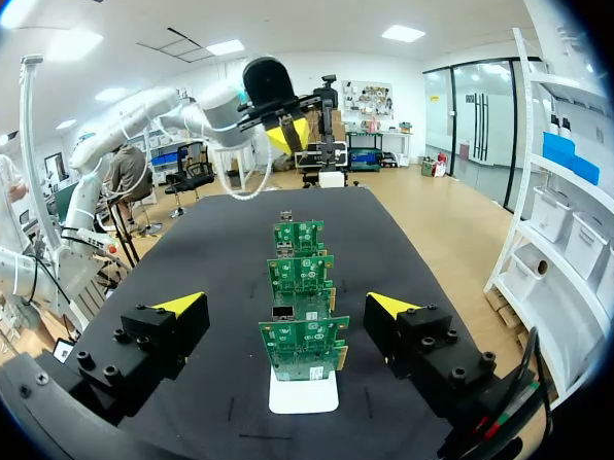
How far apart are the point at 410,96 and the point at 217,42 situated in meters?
3.974

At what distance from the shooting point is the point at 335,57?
3262 millimetres

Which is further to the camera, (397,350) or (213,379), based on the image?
(213,379)

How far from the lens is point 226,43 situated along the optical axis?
255.0 cm

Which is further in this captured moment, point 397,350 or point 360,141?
point 360,141

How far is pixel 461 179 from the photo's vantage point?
11.207ft

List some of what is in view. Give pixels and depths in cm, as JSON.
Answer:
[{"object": "boards", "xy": [301, 342], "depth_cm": 15.5}]

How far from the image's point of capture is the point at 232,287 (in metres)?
0.381

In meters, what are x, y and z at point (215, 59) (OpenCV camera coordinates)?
(-1.795, -3.451, 3.088)

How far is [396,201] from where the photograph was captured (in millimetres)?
2590

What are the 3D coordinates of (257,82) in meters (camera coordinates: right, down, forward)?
(-0.070, -0.212, 0.256)

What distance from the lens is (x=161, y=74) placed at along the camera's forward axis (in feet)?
9.791

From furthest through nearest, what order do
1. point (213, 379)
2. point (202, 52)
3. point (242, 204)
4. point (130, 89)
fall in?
point (130, 89) > point (202, 52) > point (242, 204) > point (213, 379)

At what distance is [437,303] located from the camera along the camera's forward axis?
1.019 feet

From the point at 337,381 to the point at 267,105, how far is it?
1.293 feet

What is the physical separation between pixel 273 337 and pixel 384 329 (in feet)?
0.314

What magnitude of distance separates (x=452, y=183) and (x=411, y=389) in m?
3.967

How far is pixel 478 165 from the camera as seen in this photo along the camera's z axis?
9.390 feet
